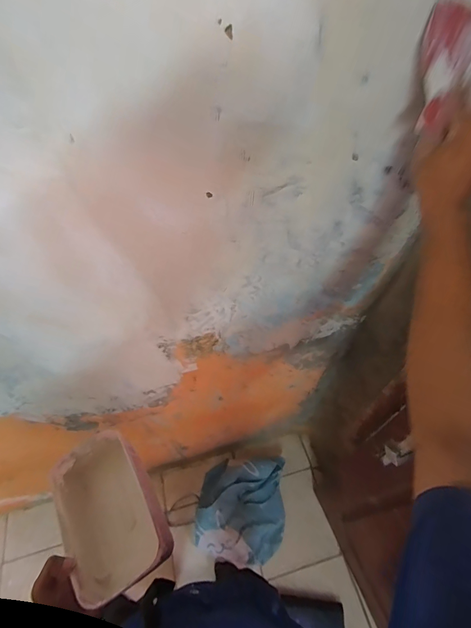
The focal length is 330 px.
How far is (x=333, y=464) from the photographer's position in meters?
1.20

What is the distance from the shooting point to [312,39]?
29.5 cm

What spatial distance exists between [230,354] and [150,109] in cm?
50.5

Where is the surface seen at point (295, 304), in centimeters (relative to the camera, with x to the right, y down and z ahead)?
(11.6, -1.8, 63.8)

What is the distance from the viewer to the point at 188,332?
0.61 meters

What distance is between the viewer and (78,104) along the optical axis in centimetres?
28.7

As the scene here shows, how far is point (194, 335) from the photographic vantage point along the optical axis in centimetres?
62.2

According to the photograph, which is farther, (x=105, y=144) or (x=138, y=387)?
(x=138, y=387)

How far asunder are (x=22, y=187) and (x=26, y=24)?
0.456 feet

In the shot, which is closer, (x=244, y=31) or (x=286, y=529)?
(x=244, y=31)

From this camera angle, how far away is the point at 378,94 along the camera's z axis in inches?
13.79

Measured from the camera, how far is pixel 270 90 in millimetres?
319

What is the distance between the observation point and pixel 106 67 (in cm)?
27.3

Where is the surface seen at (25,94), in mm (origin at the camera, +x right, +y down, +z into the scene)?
(-175, -183, 274)

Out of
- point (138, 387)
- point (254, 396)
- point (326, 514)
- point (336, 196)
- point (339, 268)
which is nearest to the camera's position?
point (336, 196)

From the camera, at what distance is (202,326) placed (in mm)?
607

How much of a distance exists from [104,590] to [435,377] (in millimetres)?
479

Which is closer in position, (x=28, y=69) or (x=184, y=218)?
(x=28, y=69)

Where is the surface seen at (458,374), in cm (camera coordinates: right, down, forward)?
(20.3, 5.5, 29.9)

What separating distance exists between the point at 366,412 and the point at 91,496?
76.5 centimetres

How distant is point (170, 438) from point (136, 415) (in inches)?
12.15

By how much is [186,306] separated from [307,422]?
106.4 cm

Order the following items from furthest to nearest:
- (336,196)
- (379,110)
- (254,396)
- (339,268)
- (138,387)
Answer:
1. (254,396)
2. (138,387)
3. (339,268)
4. (336,196)
5. (379,110)
